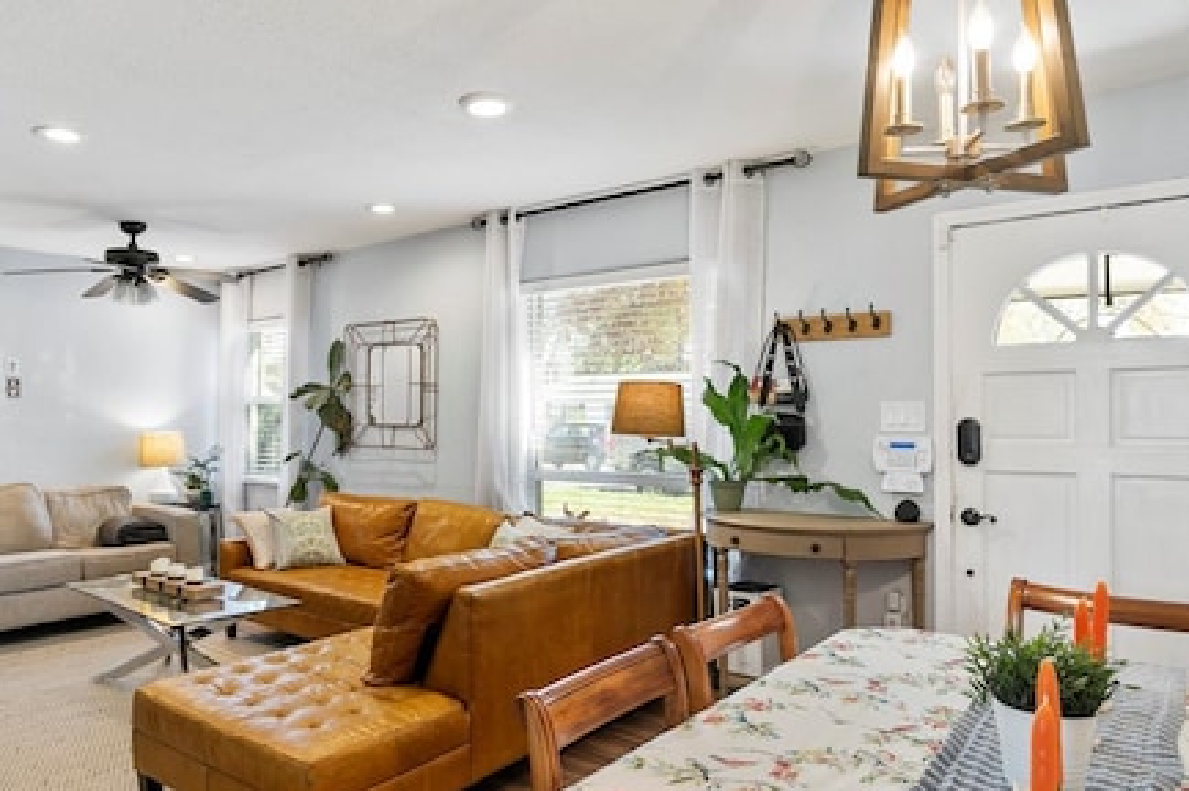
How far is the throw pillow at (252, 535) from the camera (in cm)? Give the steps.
Edges: (250, 510), (257, 568)
Actual span ≈ 33.8 cm
Span in pixels = √((257 - 250)² + (568 - 510)²) = 58 px
Focal length ≈ 840 px
Depth = focal length · actual span / span in pixels = 840 · 33.8 / 58 = 489.5 cm
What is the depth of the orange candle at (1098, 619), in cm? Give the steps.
Edges: (1100, 580), (1100, 658)
Actual span ≈ 12.8 cm
Span in pixels = 658 - 580 = 78 px
Depth = focal length · actual span / span in pixels = 840 · 12.8 / 78 = 137.8 cm
